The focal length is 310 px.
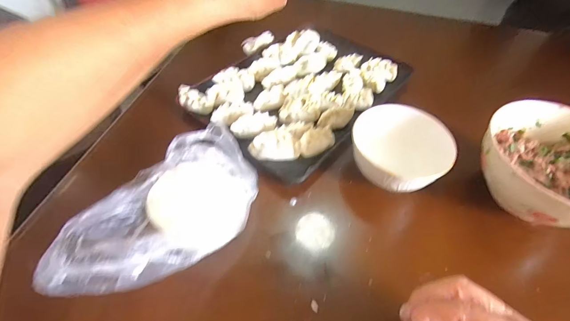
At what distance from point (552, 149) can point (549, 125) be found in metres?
0.029

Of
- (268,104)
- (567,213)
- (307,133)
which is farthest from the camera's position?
(268,104)

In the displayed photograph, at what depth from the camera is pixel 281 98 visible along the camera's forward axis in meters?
0.447

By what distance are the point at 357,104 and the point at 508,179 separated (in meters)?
0.208

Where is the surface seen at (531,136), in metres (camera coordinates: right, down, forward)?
(0.289, -0.028, 0.358)

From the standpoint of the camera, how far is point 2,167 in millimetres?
172

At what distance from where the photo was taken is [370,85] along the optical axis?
464 millimetres

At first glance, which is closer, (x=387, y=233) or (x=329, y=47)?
(x=387, y=233)

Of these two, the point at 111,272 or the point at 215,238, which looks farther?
the point at 215,238

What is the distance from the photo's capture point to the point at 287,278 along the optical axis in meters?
0.332

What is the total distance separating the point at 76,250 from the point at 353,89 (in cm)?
40.3

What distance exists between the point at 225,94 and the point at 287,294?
0.278 m

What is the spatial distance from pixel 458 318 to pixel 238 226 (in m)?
0.199

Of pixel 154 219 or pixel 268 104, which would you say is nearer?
pixel 154 219

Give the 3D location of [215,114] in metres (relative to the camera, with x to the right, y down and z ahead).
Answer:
(-0.093, -0.062, 0.410)

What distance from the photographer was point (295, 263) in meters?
0.341

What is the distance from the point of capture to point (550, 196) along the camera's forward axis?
0.916 feet

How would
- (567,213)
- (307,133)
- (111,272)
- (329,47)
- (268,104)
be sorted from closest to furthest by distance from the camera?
(111,272) < (567,213) < (307,133) < (268,104) < (329,47)

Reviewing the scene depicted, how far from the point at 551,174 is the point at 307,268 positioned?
10.85 inches

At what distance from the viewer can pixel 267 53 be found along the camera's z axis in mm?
509

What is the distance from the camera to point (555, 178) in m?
0.319

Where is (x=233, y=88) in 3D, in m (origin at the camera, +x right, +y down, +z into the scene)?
(-0.076, -0.105, 0.447)

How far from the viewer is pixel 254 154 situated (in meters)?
0.385
